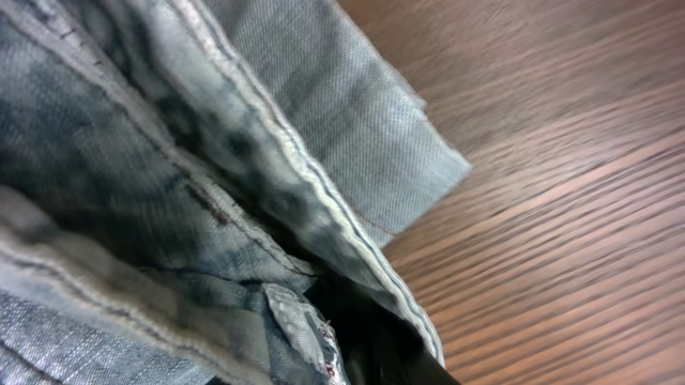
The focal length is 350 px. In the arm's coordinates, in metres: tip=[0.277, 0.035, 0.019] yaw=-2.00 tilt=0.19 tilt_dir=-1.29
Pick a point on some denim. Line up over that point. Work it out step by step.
Denim: pixel (157, 164)
Going straight down, the gripper lands at: (332, 292)
Error right in the image ≈ -0.051 m
Error up in the image ≈ 0.038 m
Image right, in the arm's axes = (cos(yaw), sin(yaw)) = (cos(-2.00), sin(-2.00)) = (-0.416, -0.909)
Image up, in the arm's axes = (-sin(yaw), cos(yaw)) = (0.909, -0.416)
Move = error right × image right + error up × image up = -0.051 × (-0.416, -0.909) + 0.038 × (0.909, -0.416) = (0.056, 0.031) m
Goal = tip + move = (0.277, 0.035) + (0.056, 0.031) = (0.333, 0.066) m
Length of the move = √(0.056² + 0.031²) = 0.064 m
Lined up to begin with (within 0.02 m)? 0.064 ≥ 0.02, so no
